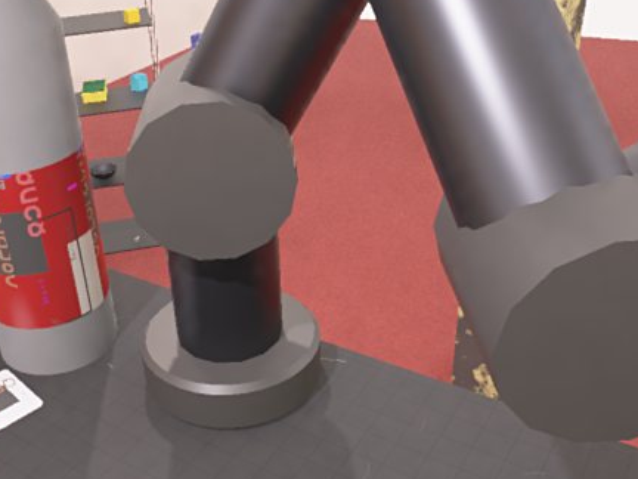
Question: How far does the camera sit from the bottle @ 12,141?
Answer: 43.1 centimeters

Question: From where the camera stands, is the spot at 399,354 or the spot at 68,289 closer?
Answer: The spot at 68,289

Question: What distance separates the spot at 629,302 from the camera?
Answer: 27.7 centimeters

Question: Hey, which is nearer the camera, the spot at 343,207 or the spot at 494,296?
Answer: The spot at 494,296

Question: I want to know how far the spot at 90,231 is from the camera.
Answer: 49.8 centimeters

